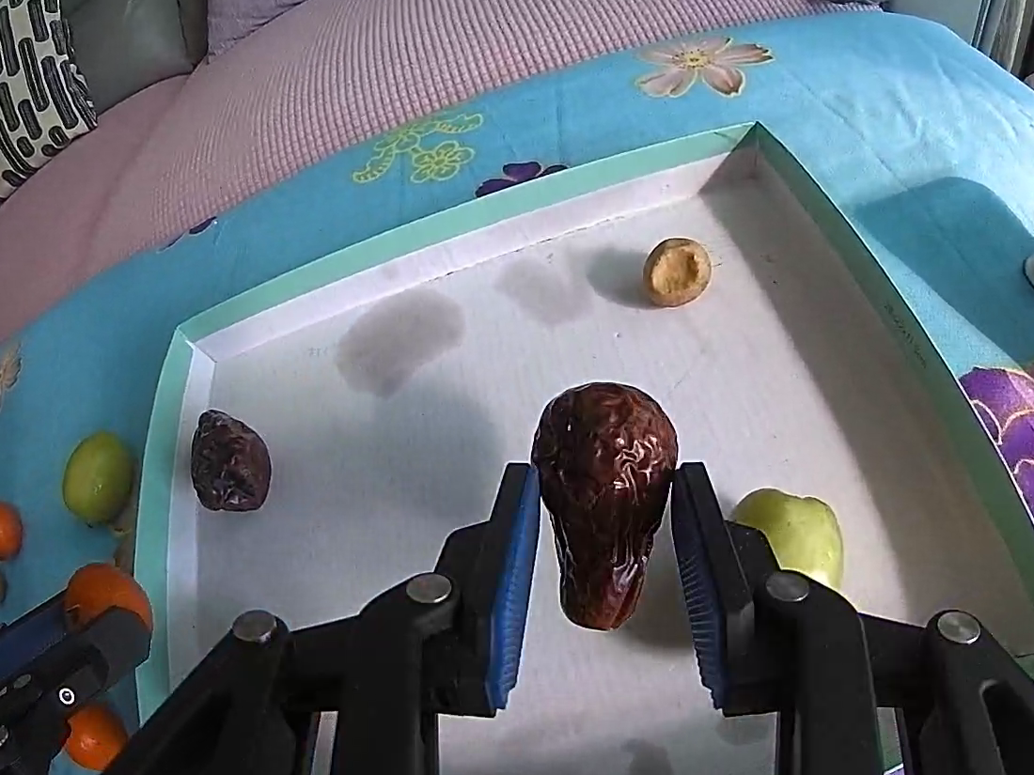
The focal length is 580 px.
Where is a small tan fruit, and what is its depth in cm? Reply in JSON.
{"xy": [677, 273], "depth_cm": 20.6}
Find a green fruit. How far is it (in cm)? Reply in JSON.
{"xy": [802, 528], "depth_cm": 13.0}
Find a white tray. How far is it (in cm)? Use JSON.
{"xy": [390, 388], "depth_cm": 22.0}
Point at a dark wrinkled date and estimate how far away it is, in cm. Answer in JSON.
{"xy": [227, 456], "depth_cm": 17.8}
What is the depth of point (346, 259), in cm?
23.2
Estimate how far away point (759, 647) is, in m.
0.069
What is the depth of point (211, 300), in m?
0.277
